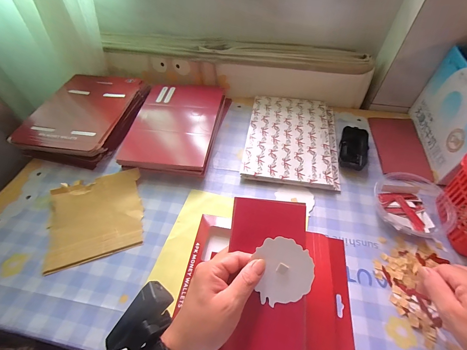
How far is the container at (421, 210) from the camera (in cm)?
40.0
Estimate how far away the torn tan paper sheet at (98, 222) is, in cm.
40.0
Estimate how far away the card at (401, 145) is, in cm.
50.8
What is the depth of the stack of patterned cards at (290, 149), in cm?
51.6
